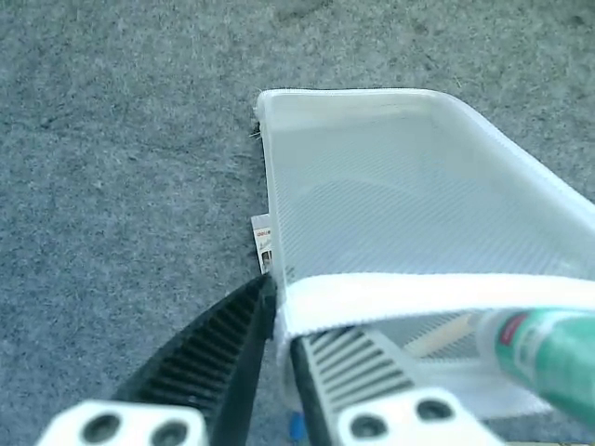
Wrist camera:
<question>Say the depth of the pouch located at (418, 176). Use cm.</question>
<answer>24.1 centimetres</answer>
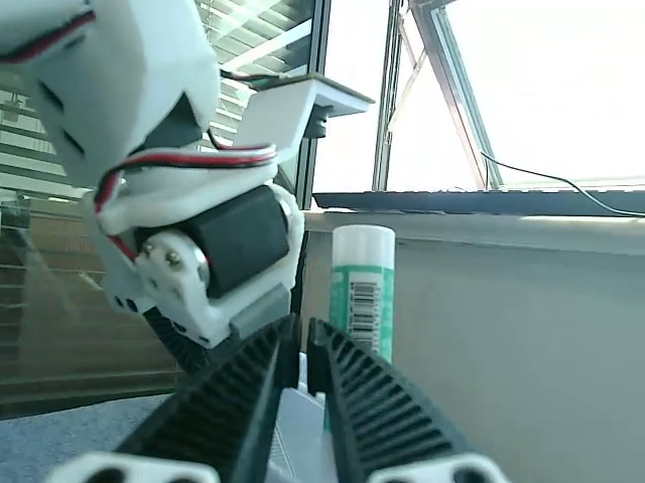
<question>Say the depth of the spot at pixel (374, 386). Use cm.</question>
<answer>9.6 centimetres</answer>
